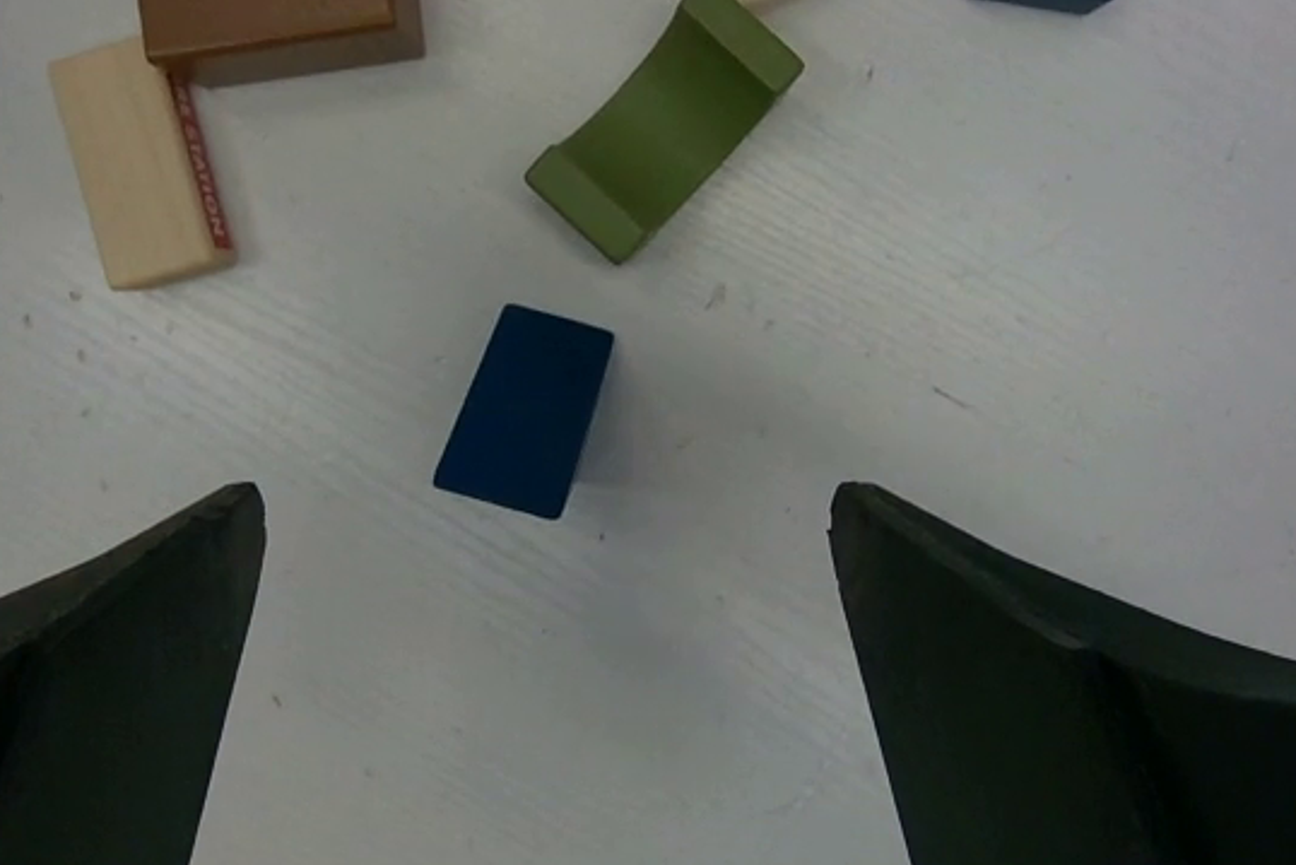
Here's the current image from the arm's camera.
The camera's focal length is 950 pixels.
In the real world, how long is the olive green block at (620, 177)? No need to be exact.
=> 6 centimeters
How much does the pale tan block at (133, 126) measure along its longest side? No need to be exact.
=> 6 centimeters
In this image, is the pale tan block at (133, 126) narrower than 7 centimeters? (yes/no)
=> yes
Does the small blue block at (523, 422) fit in 4.7 centimeters of space side to side? (yes/no)
=> yes
